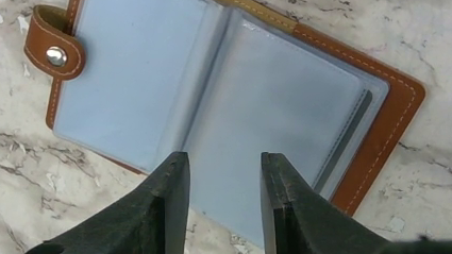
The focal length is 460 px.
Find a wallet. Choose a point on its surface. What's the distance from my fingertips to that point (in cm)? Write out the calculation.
Where the fingertips would meet: at (225, 160), depth ≈ 14.9 cm
Wallet: at (191, 73), depth ≈ 20.3 cm
Forward = object depth − fingertip depth = 20.3 − 14.9 = 5.4 cm
Right of the fingertips ≈ -1.7 cm
Down from the fingertips ≈ -3.2 cm
Straight-line distance = √(forward² + right² + down²) = √(5.4² + (-1.7)² + (-3.2)²) = 6.5 cm
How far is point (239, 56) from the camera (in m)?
0.189
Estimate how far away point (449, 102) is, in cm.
17.7
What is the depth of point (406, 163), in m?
0.191
